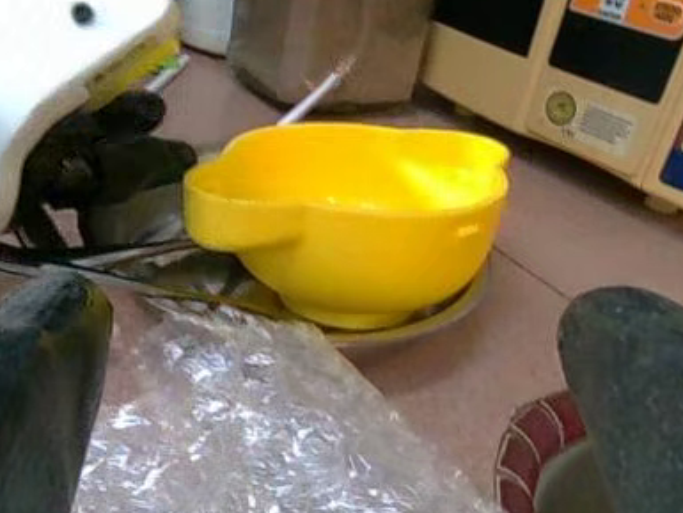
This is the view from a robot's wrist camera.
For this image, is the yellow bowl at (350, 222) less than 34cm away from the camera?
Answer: Yes
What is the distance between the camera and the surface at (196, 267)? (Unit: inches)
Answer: 10.2in
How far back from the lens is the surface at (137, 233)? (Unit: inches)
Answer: 9.8in
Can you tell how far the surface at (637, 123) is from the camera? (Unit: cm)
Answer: 38.9cm
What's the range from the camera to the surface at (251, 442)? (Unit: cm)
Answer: 16.7cm
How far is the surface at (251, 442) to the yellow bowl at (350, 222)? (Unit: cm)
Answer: 8.3cm
